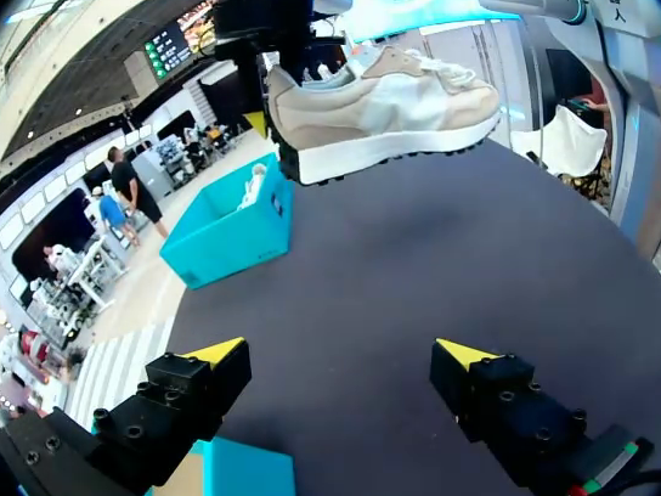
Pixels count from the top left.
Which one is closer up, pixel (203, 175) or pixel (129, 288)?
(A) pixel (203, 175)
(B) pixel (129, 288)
(B)
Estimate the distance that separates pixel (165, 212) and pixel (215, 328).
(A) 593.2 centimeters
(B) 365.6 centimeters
(A)
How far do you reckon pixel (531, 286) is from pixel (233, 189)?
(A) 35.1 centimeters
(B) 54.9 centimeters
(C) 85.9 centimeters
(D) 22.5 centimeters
(C)
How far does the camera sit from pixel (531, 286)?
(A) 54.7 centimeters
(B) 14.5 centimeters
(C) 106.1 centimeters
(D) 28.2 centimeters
(D)
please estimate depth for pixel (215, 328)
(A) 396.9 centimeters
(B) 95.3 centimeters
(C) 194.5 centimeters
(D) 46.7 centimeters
(D)
